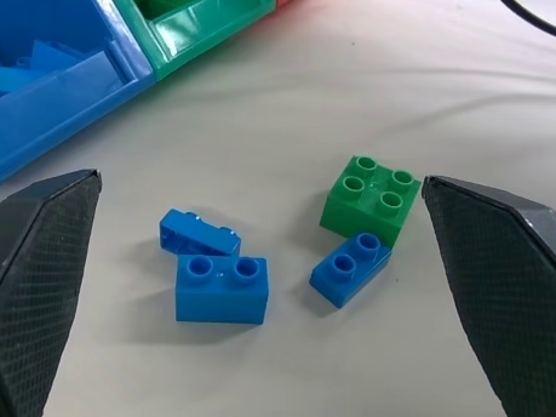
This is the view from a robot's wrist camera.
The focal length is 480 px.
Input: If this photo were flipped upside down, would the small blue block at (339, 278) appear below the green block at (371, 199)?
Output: no
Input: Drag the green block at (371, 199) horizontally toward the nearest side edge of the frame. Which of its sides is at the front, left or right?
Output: right
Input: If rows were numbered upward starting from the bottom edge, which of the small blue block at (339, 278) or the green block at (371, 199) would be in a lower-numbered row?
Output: the small blue block
